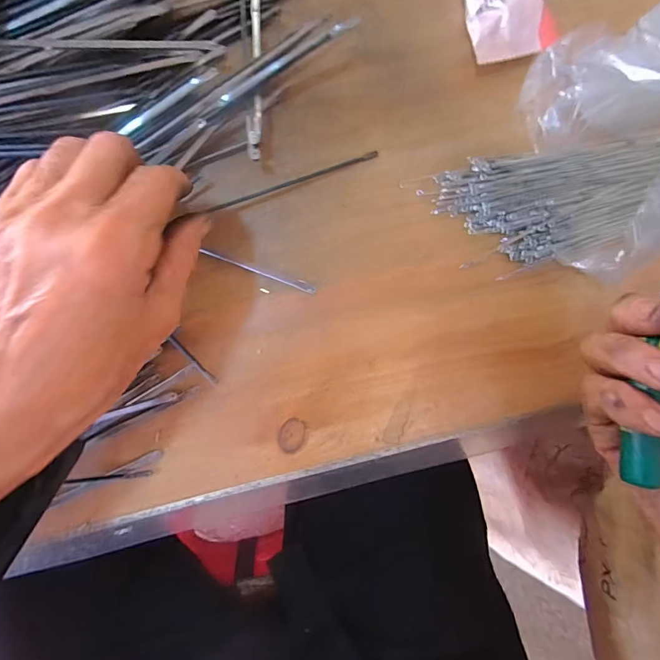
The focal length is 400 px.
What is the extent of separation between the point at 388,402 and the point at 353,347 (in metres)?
0.04

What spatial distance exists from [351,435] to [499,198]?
171 millimetres

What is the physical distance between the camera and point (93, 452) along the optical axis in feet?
0.78

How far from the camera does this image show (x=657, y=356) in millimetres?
187

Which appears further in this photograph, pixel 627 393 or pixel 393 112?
pixel 393 112

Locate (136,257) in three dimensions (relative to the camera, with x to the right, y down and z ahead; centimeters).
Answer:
(-7.1, -2.7, 13.6)

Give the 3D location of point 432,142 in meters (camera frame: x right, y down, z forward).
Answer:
(0.065, -0.123, 0.252)

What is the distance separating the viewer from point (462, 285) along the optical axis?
25.3 cm

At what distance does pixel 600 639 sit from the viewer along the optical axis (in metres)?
0.40

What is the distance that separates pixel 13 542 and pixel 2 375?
9.8 centimetres

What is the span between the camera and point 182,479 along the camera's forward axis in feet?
0.81

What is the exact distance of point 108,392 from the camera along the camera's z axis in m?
0.15

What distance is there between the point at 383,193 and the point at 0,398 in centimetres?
21.9

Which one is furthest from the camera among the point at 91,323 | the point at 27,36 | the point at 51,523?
the point at 51,523

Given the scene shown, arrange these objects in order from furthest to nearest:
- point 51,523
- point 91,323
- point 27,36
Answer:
point 51,523 > point 27,36 > point 91,323

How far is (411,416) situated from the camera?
10.14 inches

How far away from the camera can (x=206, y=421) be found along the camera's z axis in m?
0.25

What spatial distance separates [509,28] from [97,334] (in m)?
0.29

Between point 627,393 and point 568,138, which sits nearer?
point 627,393

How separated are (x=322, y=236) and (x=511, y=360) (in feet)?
0.47

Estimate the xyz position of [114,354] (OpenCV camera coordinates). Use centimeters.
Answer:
(-8.3, 0.9, 14.8)

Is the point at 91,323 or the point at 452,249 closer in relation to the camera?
the point at 91,323

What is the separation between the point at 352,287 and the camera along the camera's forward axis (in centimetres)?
25.0
